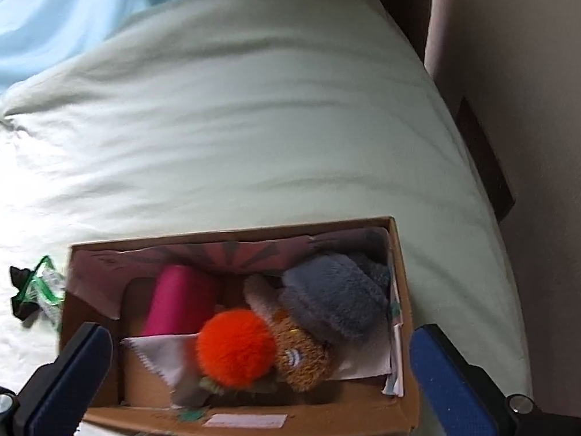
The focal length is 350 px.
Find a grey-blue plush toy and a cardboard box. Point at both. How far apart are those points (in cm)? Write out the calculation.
Grey-blue plush toy: pixel (335, 295), depth ≈ 26.9 cm
Cardboard box: pixel (111, 277), depth ≈ 37.6 cm
Difference in the image plane ≈ 22.7 cm
Depth difference = 37.6 - 26.9 = 10.7 cm
Total distance = √(difference in the image plane² + depth difference²) = √(22.7² + 10.7²) = 25.1 cm
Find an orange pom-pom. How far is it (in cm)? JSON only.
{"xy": [235, 347], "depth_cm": 29.0}
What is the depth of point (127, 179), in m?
0.48
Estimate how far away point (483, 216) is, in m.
0.34
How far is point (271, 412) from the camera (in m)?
0.29
